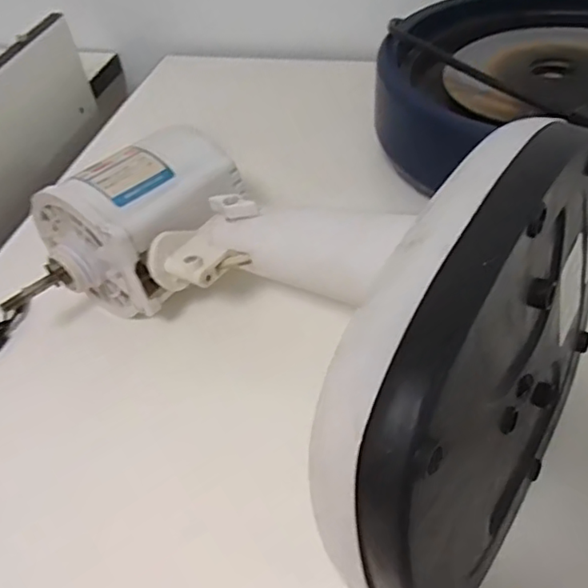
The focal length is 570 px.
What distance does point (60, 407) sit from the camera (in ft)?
1.383

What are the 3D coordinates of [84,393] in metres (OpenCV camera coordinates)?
(-0.156, 0.075, 0.428)

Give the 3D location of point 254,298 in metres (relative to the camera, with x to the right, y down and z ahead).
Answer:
(-0.030, 0.005, 0.449)

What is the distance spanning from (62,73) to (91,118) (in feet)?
0.191

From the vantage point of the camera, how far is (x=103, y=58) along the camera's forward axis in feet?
2.636

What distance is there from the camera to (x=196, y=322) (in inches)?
17.70

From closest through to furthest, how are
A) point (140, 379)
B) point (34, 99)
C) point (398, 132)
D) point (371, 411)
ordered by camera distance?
point (371, 411), point (140, 379), point (398, 132), point (34, 99)

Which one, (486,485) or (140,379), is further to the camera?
(140,379)

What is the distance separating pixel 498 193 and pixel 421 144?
28.9cm

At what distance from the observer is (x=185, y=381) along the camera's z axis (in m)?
0.443

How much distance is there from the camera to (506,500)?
28.5cm

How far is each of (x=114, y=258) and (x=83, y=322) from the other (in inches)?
3.31

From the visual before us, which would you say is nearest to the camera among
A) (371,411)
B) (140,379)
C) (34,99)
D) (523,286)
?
(371,411)

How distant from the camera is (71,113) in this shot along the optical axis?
696 mm

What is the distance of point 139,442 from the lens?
1.392ft

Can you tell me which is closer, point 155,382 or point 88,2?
point 155,382

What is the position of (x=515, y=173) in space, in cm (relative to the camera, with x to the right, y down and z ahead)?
(8.2, -4.4, 21.3)

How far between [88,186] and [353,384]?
0.287 m

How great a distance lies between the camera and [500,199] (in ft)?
0.669

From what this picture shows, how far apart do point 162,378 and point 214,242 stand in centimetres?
12.0

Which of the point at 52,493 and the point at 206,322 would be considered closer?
the point at 52,493

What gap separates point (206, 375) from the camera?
446 millimetres

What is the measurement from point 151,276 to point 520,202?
10.12 inches
